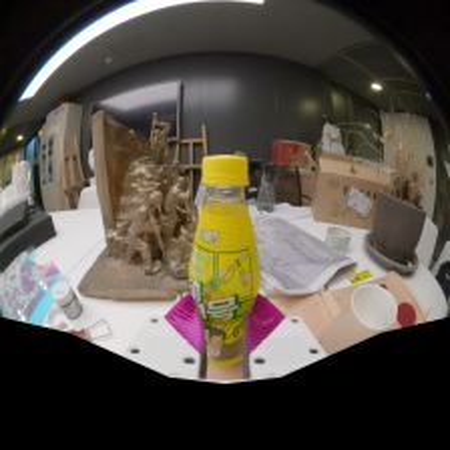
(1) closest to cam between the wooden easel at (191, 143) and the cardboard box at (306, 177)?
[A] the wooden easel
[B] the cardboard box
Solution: [B] the cardboard box
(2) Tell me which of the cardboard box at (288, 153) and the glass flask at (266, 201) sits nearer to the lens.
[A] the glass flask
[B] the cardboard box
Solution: [A] the glass flask
